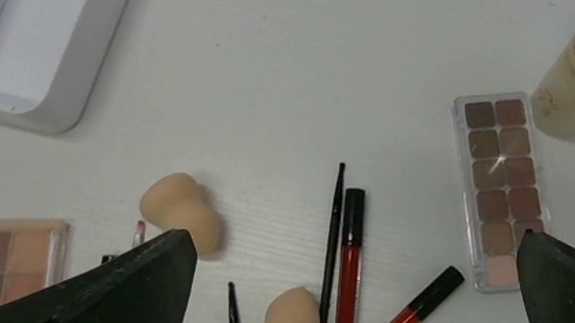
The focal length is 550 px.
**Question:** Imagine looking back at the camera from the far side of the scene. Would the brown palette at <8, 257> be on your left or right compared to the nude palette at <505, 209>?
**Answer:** right

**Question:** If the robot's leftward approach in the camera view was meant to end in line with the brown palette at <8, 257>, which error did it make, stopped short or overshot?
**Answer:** stopped short

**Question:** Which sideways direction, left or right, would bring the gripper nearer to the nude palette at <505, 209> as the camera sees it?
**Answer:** right

